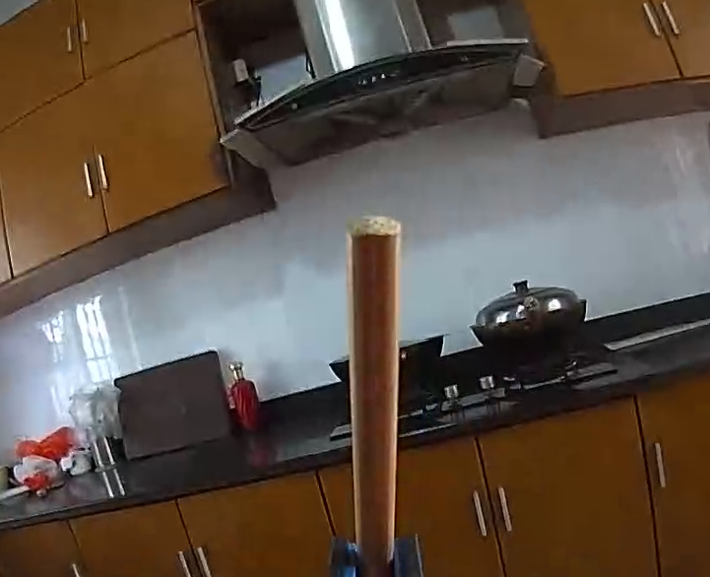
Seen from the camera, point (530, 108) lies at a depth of 1880 mm.
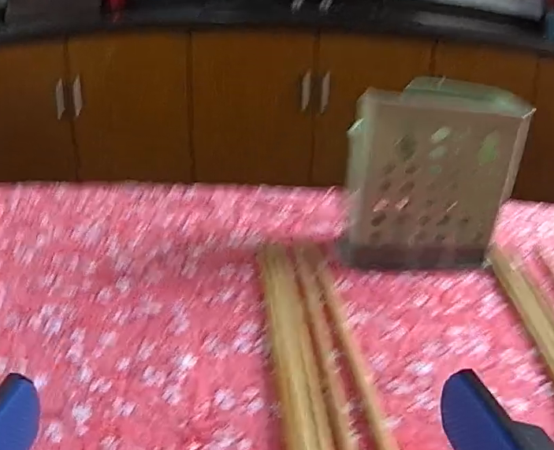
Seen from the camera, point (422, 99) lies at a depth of 316 mm.
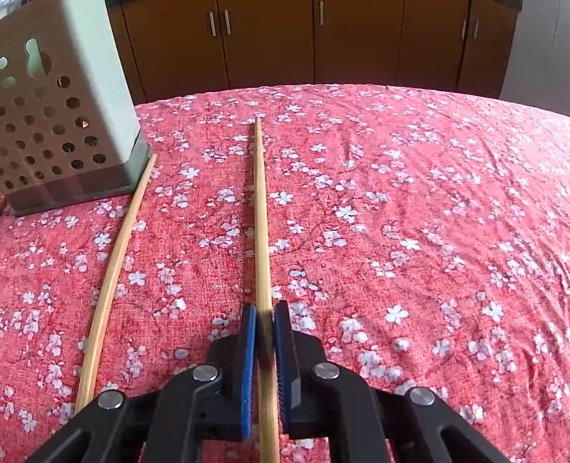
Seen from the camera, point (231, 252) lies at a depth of 155 mm.
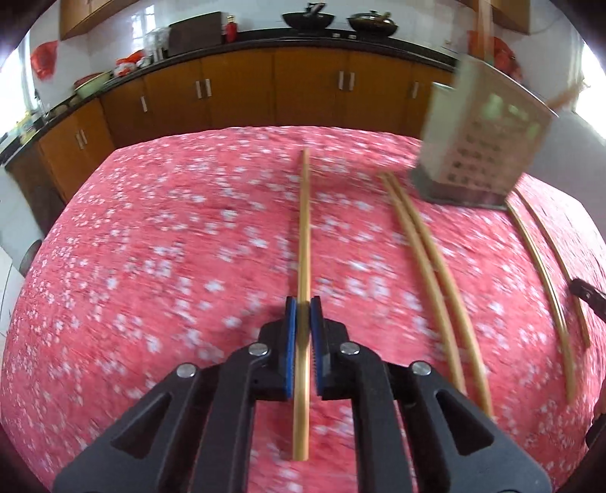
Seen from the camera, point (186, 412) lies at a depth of 46 mm.
